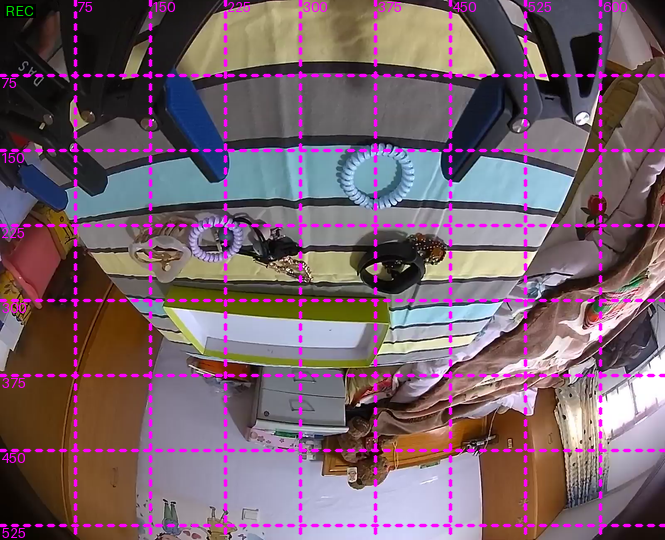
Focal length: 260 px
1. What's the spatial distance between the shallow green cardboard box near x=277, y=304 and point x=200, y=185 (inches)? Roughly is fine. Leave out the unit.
6
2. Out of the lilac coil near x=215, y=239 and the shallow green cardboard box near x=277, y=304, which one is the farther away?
shallow green cardboard box
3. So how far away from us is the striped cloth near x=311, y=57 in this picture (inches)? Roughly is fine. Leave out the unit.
5
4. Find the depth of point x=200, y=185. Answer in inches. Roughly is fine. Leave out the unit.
7
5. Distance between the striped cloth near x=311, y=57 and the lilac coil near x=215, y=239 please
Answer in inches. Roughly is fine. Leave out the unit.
7
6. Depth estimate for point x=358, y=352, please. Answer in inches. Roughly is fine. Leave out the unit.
15
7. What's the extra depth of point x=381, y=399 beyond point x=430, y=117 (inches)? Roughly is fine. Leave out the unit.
35
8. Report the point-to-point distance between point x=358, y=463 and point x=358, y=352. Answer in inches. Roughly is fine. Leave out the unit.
43
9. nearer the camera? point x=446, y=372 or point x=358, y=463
point x=446, y=372
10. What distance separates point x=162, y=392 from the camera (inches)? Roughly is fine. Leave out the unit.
42
